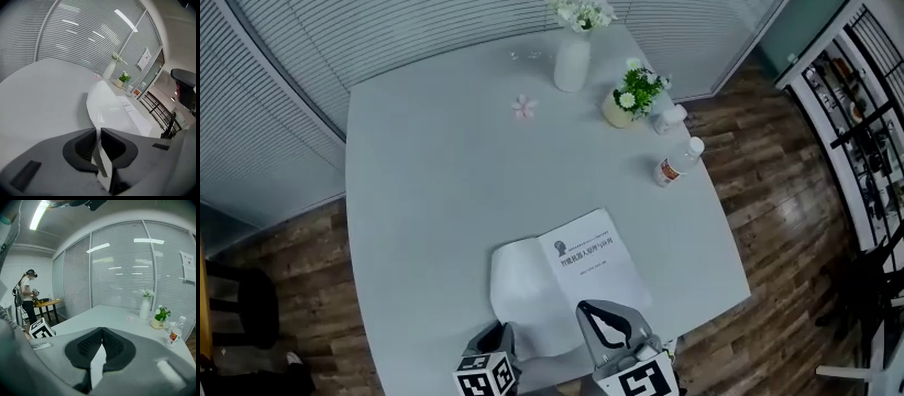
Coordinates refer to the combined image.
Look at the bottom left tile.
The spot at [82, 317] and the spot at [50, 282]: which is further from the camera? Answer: spot at [50, 282]
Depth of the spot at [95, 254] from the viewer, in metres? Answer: 1.003
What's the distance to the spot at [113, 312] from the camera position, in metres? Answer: 0.729
